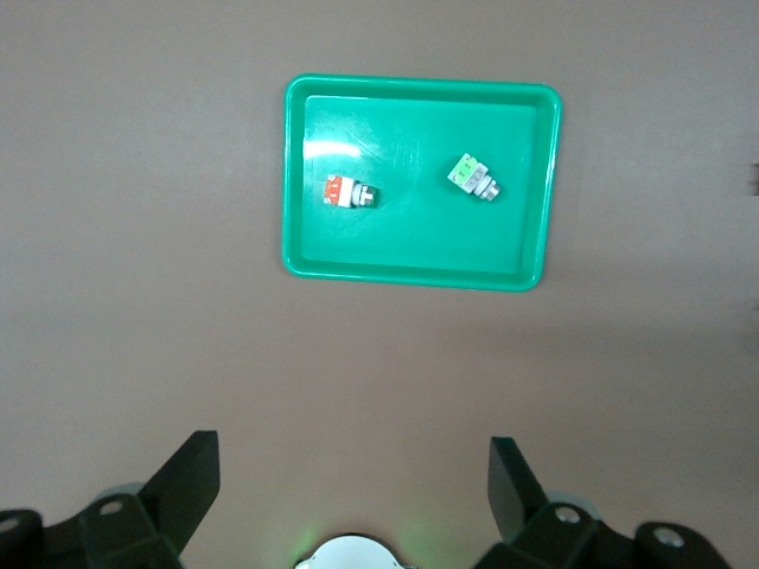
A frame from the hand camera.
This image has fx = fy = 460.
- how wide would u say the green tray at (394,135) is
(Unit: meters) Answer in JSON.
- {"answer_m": 0.336}
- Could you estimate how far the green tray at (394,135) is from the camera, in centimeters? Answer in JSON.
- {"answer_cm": 58.7}
